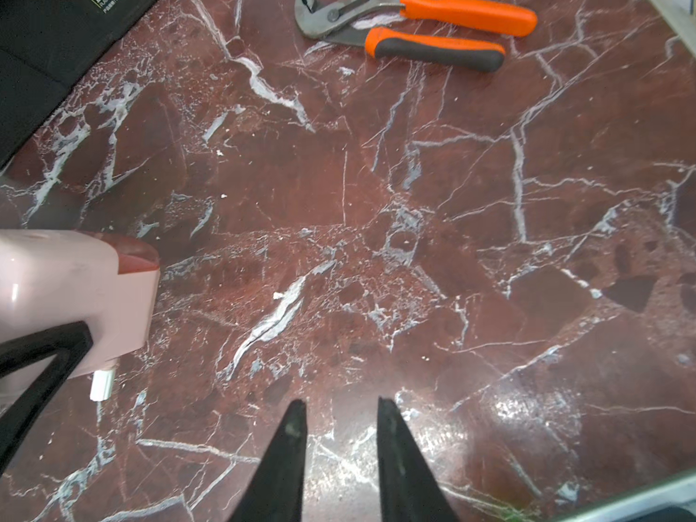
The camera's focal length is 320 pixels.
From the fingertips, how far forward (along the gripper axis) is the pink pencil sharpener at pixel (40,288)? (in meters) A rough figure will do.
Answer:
0.06 meters
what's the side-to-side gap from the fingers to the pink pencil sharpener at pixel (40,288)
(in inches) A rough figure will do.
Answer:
6 inches to the left
